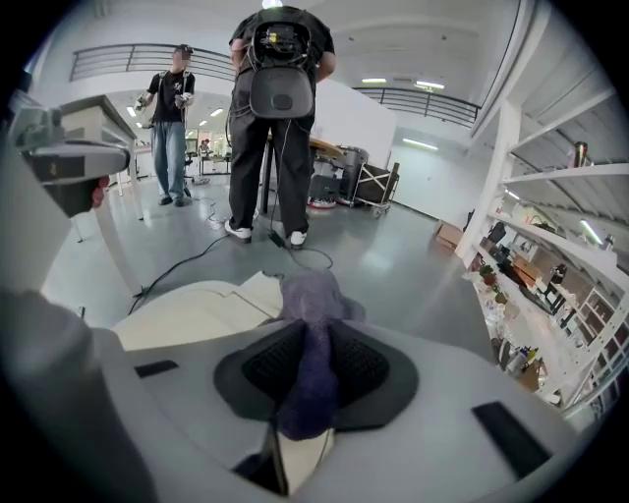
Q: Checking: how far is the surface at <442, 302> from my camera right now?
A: ~76.1 cm
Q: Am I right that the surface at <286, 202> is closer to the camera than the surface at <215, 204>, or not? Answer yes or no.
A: Yes
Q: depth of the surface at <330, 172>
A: ~187.5 cm
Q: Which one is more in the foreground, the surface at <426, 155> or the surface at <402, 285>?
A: The surface at <402, 285>
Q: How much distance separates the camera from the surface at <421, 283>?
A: ~91.3 cm
